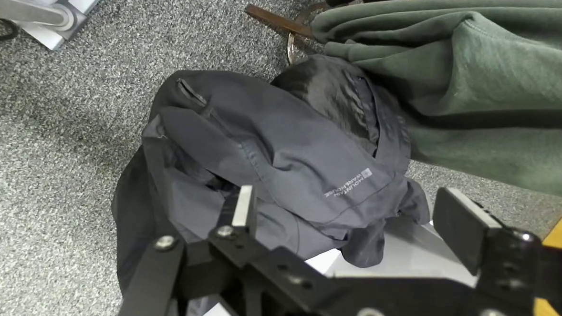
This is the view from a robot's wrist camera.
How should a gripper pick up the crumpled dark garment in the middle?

Pinch a raised fold of the fabric and lift slowly so it doesn't snag on things nearby.

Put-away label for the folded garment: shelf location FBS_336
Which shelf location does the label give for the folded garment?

The label gives shelf location FBS_336.

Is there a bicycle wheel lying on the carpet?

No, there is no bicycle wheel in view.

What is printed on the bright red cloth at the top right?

That cloth is green, not red.

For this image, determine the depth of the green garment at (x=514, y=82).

307 millimeters

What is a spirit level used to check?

A spirit level checks whether a surface is perfectly horizontal or vertical.

